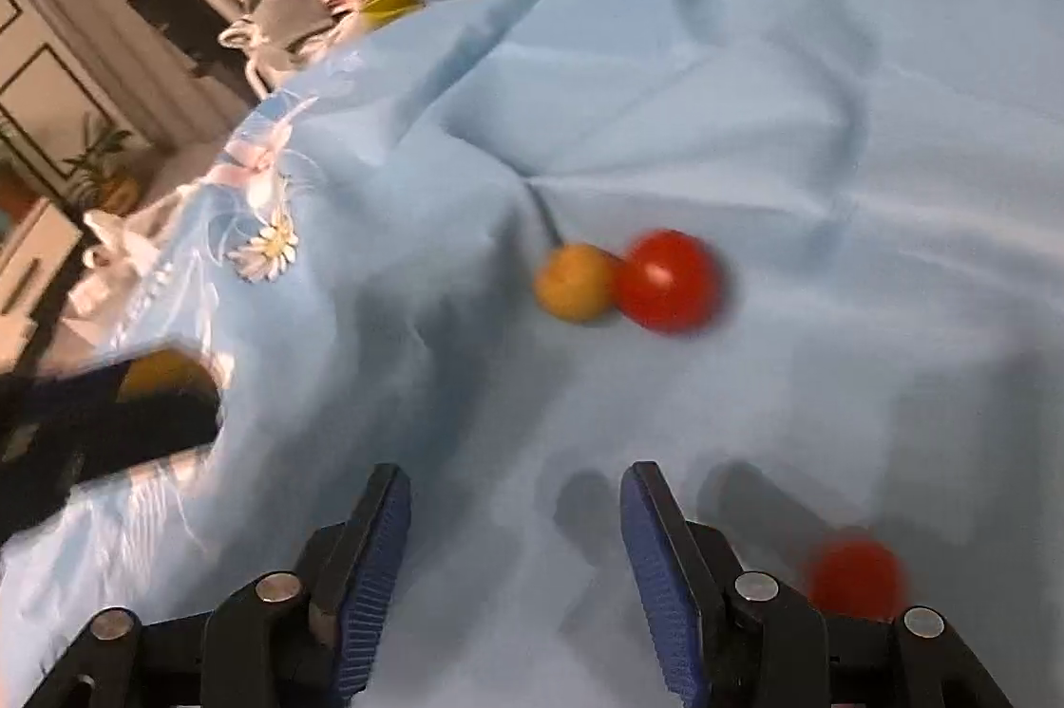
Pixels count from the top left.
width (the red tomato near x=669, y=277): 3 centimeters
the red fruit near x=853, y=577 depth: 10 centimeters
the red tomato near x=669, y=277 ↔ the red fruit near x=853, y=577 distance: 10 centimeters
